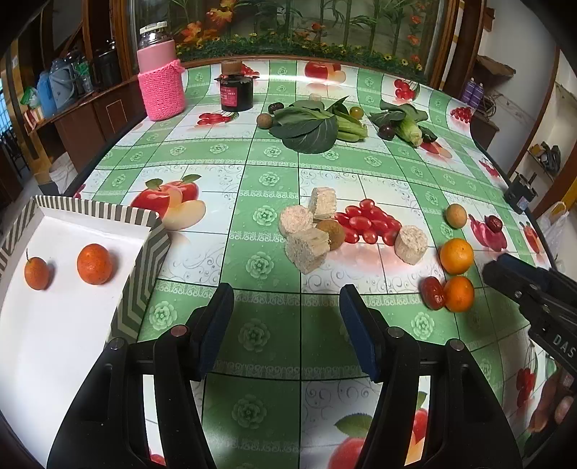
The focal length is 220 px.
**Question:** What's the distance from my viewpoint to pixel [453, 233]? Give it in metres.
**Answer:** 0.197 m

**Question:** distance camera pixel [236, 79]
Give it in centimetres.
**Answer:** 29.2 cm

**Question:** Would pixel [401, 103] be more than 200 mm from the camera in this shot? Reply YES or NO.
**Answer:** YES

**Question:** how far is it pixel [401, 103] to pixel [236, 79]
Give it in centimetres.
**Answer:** 37.2 cm

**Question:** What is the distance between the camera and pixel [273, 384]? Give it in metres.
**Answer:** 0.113 m

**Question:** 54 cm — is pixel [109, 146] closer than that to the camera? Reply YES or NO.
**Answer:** YES

